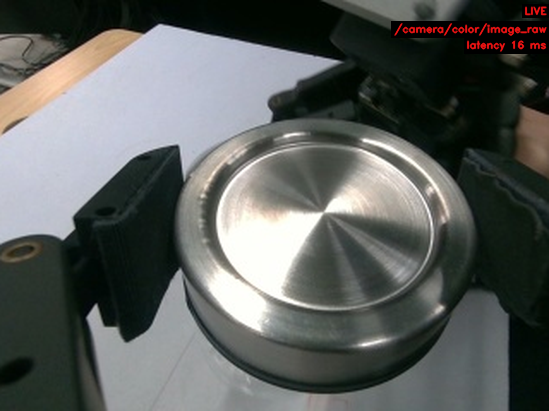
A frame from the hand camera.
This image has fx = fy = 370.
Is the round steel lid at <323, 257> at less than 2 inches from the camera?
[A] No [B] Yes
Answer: A
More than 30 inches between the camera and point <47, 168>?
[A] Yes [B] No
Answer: B
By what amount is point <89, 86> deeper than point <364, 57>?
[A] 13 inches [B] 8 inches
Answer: A
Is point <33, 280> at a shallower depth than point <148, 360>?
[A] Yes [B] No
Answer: A
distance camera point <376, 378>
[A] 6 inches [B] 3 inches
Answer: B
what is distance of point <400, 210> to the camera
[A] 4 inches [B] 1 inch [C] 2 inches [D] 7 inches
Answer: A
